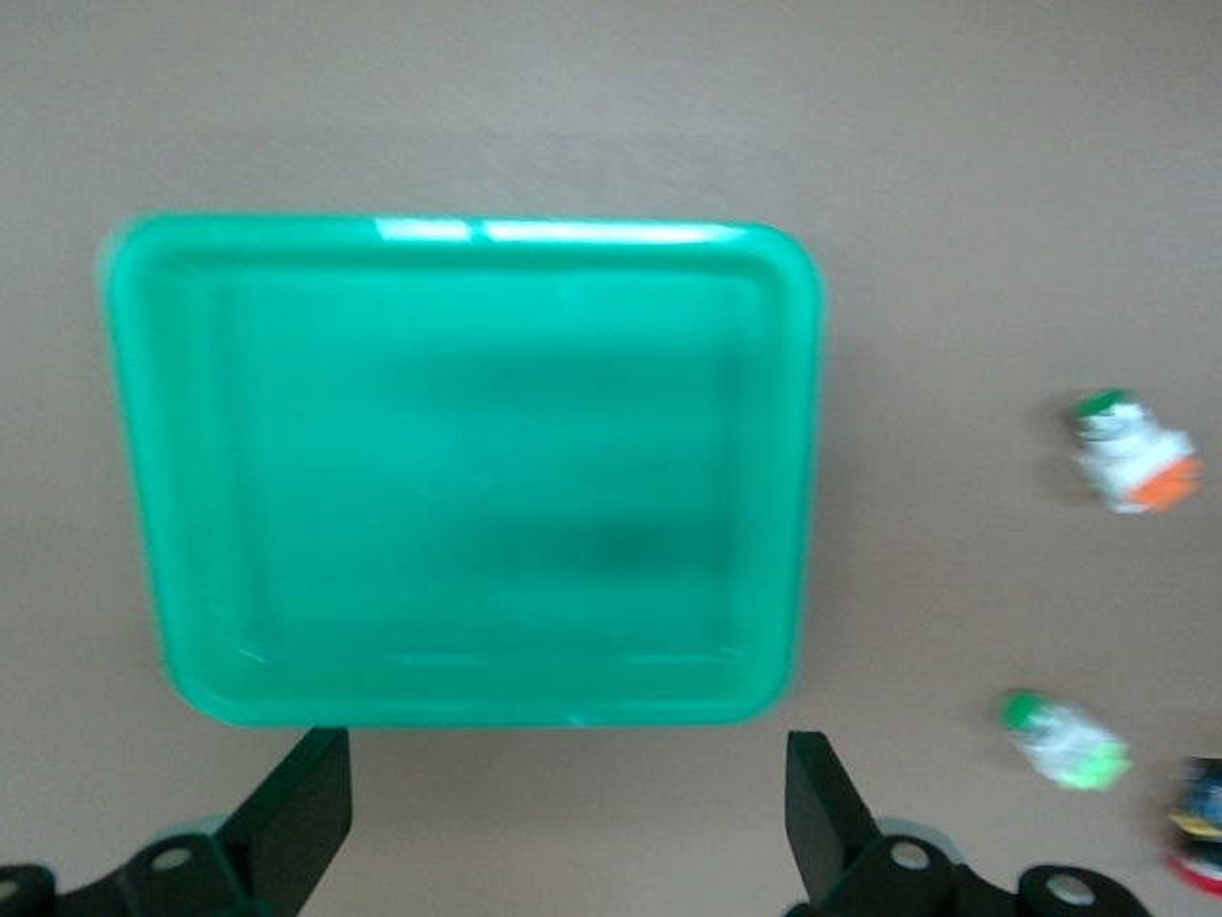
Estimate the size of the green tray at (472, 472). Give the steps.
Actual span: about 33.0 cm
Edges: (134, 469), (808, 475)
Apparent span = sqrt((808 - 134)^2 + (475 - 469)^2) = 674 px
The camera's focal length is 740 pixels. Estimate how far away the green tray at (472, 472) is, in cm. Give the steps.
Distance = focal length * actual span / apparent span = 740 * 33.0 / 674 = 36.2 cm
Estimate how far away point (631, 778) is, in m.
0.45
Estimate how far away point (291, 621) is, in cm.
41.0
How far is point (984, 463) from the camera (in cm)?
40.0
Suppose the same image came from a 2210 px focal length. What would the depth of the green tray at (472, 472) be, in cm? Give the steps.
Distance = focal length * actual span / apparent span = 2210 * 33.0 / 674 = 108.2 cm
